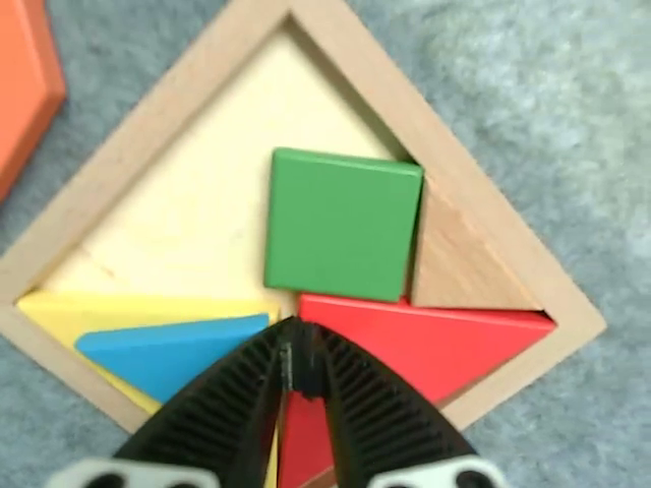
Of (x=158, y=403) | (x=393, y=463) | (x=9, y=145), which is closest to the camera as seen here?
(x=393, y=463)

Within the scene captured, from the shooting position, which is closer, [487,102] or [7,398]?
[487,102]

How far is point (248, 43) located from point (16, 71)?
50 mm

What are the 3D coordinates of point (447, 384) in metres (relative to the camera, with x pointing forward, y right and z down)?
(0.125, 0.030, 0.038)

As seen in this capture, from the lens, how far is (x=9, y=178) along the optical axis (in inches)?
4.35

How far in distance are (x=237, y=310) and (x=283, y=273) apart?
1.8cm

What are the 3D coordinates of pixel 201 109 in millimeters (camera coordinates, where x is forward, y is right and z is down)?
(106, -31, -31)

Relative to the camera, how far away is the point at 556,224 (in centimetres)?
12.0

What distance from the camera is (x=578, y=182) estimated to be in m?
0.117

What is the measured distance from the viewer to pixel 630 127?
11.2 centimetres

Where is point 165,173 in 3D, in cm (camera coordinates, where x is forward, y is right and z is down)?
(11.2, -4.2, -1.7)

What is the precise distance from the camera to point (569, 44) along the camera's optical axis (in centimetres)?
10.6

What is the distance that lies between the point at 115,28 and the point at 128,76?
10 mm

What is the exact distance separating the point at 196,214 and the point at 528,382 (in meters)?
0.099

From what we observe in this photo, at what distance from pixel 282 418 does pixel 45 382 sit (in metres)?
0.071

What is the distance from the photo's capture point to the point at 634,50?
107 mm

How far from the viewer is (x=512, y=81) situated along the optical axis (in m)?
0.109

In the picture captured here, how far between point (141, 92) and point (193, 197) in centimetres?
2.7

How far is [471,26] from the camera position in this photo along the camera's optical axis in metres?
0.105

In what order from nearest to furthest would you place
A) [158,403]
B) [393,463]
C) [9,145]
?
[393,463] < [9,145] < [158,403]

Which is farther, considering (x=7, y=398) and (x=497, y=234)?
(x=7, y=398)

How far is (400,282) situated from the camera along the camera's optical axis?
0.114 meters
